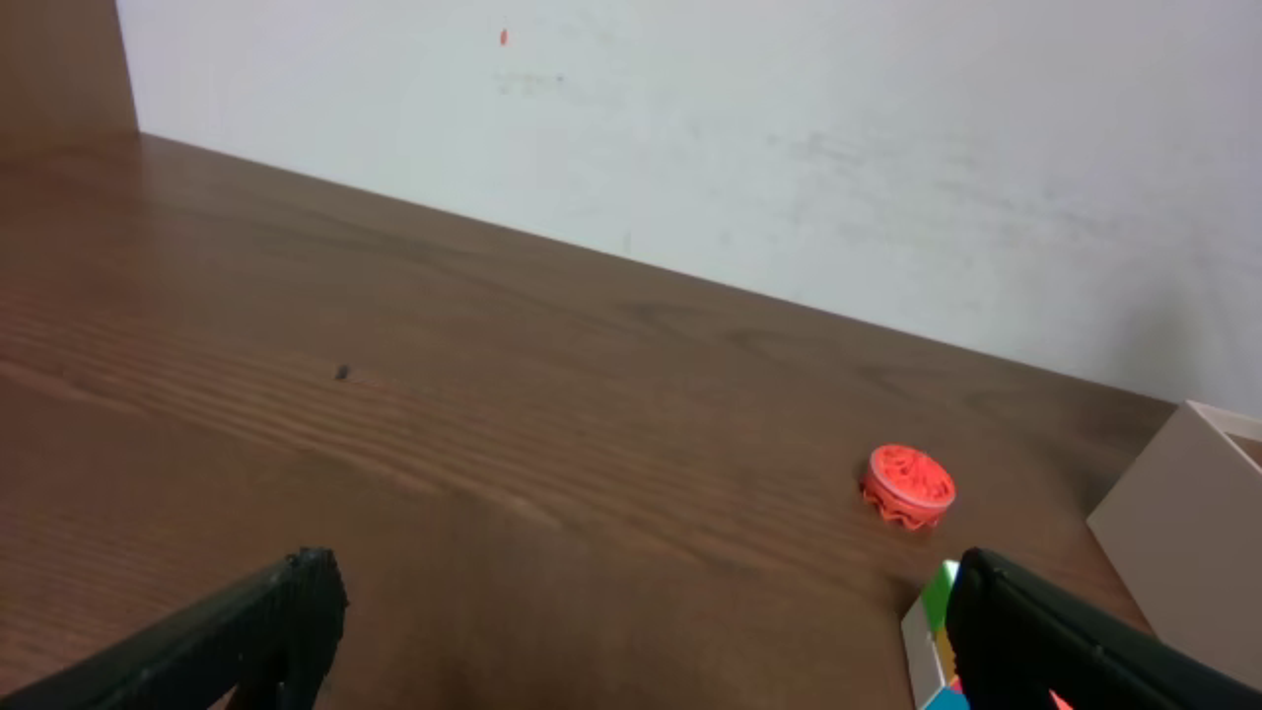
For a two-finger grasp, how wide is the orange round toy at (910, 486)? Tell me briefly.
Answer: The width across the orange round toy at (910, 486) works out to 4.8 cm.
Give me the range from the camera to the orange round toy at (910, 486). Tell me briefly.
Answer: The distance from the camera to the orange round toy at (910, 486) is 37.7 cm.
